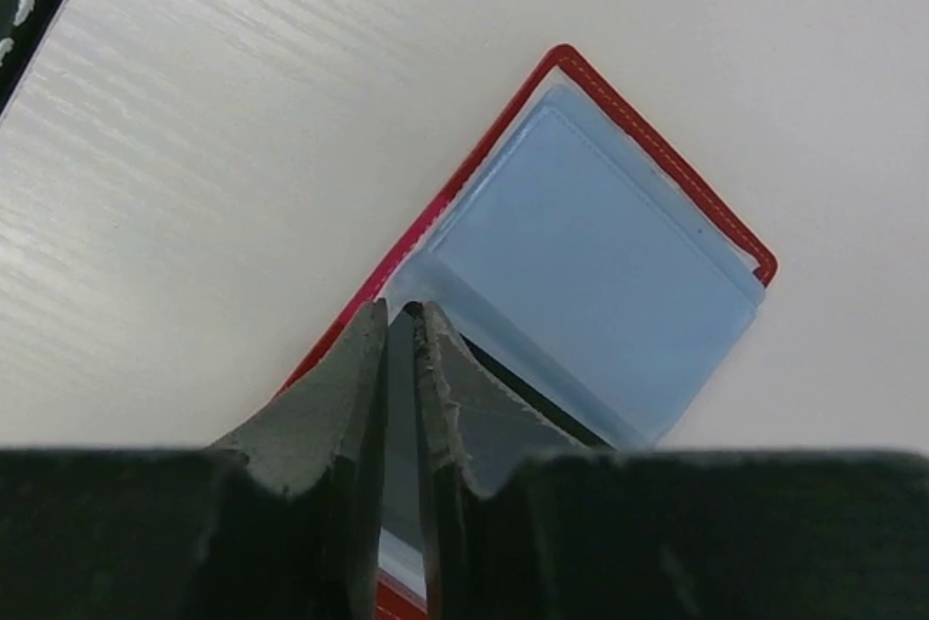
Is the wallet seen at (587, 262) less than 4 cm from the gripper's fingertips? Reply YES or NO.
NO

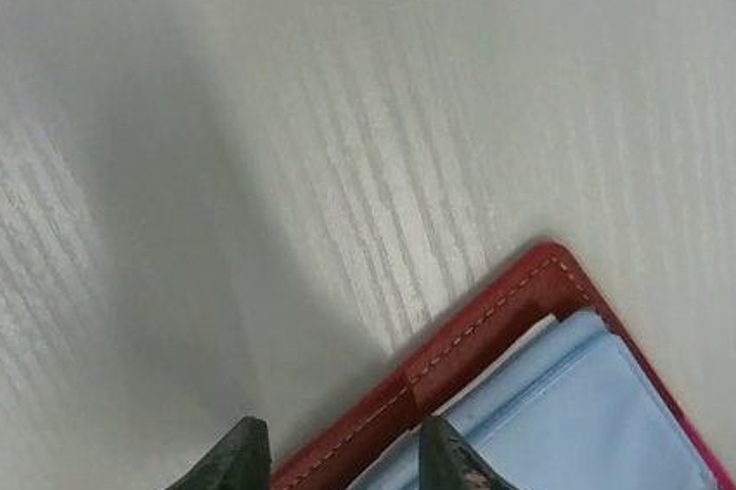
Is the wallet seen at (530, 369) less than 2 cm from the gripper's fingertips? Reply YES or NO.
NO

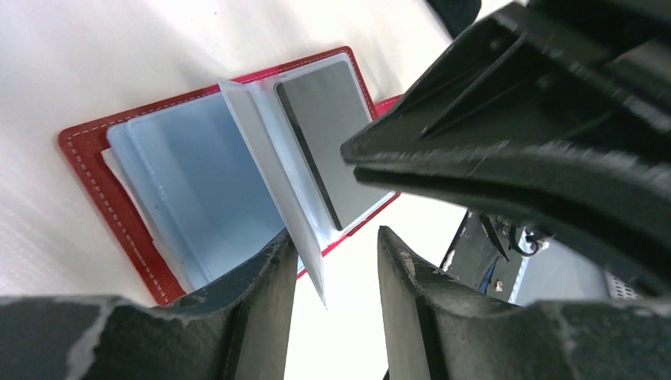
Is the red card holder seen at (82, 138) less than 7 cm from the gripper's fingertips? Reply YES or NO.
NO

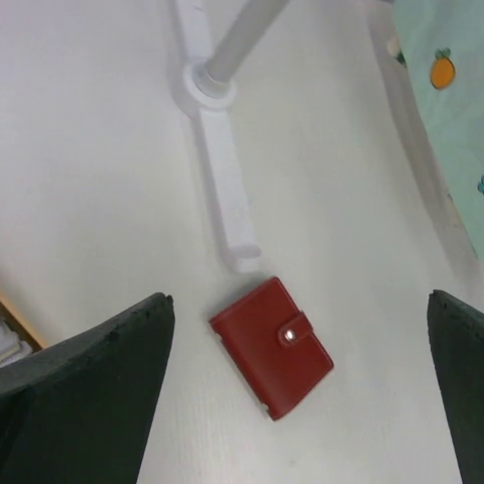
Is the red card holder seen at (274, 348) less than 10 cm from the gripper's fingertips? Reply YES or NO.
NO

